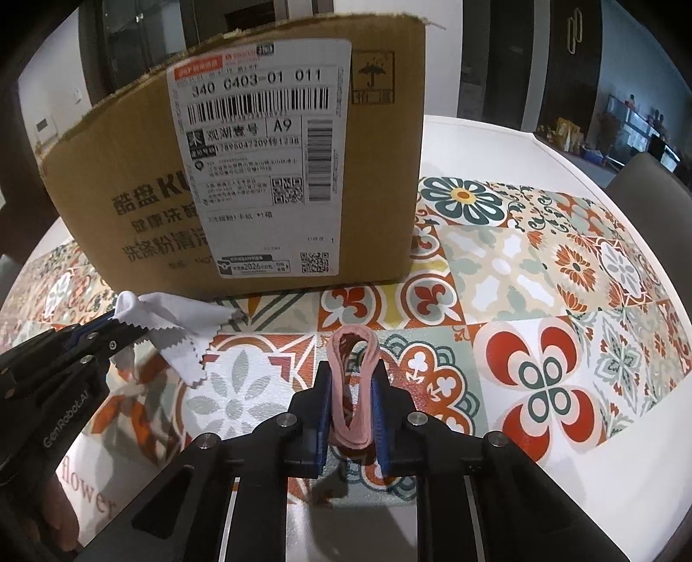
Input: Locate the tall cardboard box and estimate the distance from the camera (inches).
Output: (260, 164), 4.0 in
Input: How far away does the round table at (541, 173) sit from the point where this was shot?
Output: 11.7 in.
